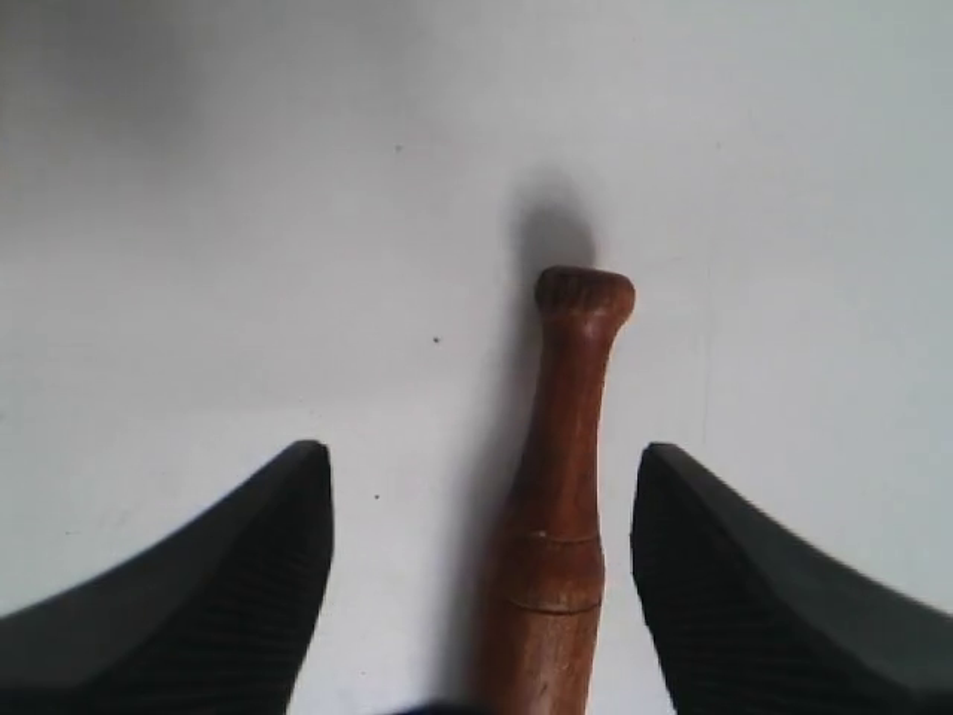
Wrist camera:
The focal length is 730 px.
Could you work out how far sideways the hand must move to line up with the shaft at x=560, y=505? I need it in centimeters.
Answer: right by 2 centimeters
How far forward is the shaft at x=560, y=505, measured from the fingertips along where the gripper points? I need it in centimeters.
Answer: 4 centimeters
